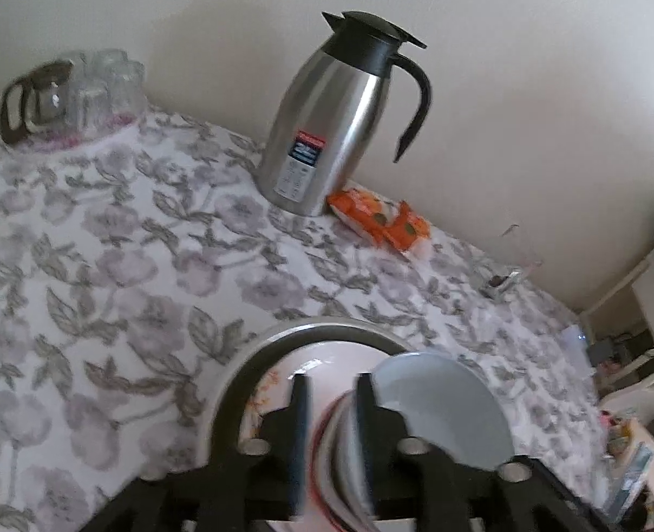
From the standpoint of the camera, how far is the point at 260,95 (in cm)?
50.4

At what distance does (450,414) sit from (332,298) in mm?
218

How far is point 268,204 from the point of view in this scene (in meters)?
0.441

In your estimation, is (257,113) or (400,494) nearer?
(400,494)

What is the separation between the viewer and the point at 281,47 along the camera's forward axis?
44.6cm

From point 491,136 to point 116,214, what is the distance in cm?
57.3

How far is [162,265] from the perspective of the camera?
31.7cm

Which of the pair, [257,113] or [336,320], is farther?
[257,113]

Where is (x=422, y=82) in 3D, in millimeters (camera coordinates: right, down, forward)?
(110, -218, 337)

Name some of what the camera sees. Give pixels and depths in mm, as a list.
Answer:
- white plate (318, 364): 260 mm
- blue-grey bowl (442, 408): 184 mm

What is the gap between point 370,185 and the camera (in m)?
0.592

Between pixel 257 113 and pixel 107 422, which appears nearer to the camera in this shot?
pixel 107 422

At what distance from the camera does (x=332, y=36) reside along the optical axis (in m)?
0.318

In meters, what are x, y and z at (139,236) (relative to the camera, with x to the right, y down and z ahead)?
(-0.208, -0.037, 0.328)

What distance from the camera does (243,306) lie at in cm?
32.7

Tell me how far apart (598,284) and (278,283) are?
78.1cm

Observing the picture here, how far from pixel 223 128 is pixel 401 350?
0.468 meters

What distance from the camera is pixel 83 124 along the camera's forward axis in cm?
36.0
